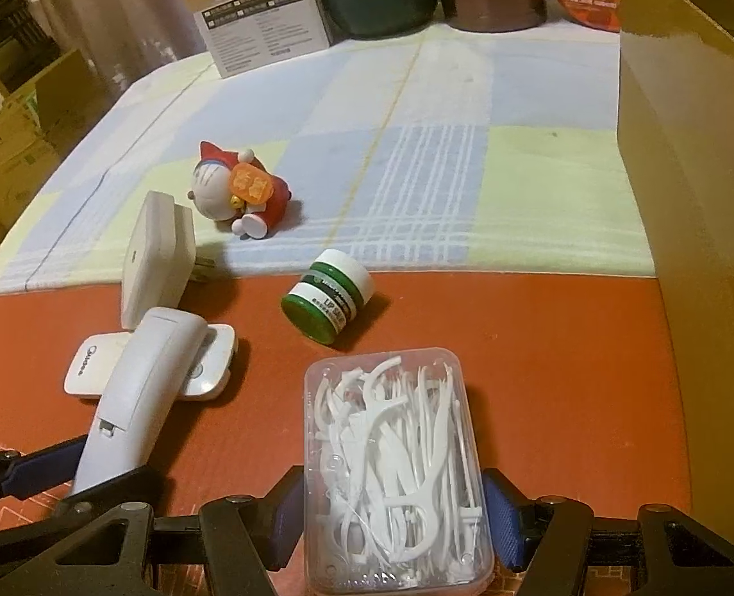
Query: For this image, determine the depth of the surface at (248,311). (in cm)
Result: 24.9 centimetres.
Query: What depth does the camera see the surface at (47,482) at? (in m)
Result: 0.174 metres.
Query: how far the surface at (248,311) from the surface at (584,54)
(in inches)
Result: 14.1 inches.
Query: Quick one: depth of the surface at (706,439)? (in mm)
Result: 124 millimetres.
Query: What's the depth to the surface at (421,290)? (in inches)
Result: 9.0 inches.
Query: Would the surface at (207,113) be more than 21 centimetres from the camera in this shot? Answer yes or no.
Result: Yes.
